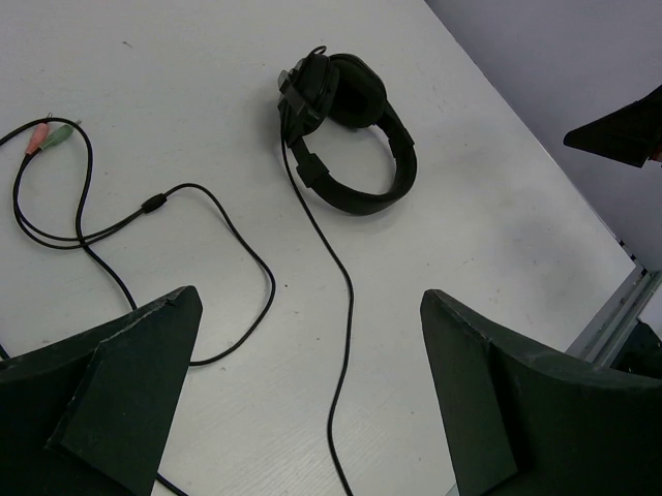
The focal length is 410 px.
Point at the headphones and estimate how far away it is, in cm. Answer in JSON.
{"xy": [336, 87], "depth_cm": 44.8}
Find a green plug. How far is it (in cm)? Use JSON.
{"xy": [63, 133], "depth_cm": 34.1}
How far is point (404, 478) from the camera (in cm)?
33.7
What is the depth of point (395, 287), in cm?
42.5
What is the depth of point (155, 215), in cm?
34.8
